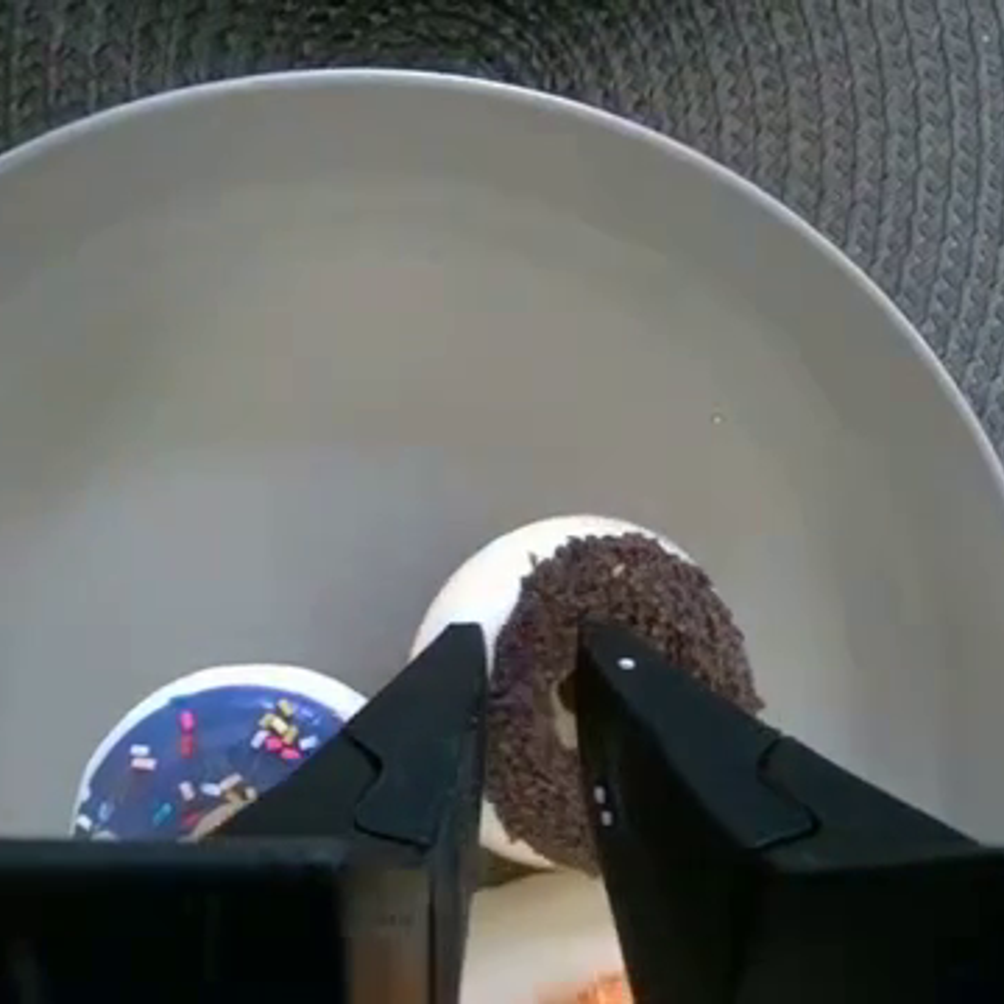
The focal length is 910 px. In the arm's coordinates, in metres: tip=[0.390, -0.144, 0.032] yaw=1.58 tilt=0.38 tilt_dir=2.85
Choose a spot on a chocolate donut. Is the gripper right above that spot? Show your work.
Chocolate donut: at (662, 606)
Where the gripper would land: (531, 667)
Offset right in the image: about 0.017 m
Offset up in the image: about 0.007 m
Image right, in the arm's axes = (cos(yaw), sin(yaw)) = (cos(1.58), sin(1.58)) = (-0.009, 1.000)
Image up, in the arm's axes = (-sin(yaw), cos(yaw)) = (-1.000, -0.009)
Move = offset right * image right + offset up * image up = 0.017 * (-0.009, 1.000) + 0.007 * (-1.000, -0.009) = (-0.007, 0.017) m
Goal = tip + move = (0.390, -0.144) + (-0.007, 0.017) = (0.383, -0.127) m
Distance to move = sqrt((-0.007)^2 + 0.017^2) = 0.018 m
Lined up (within 0.02 m)? 0.018 < 0.02, so yes
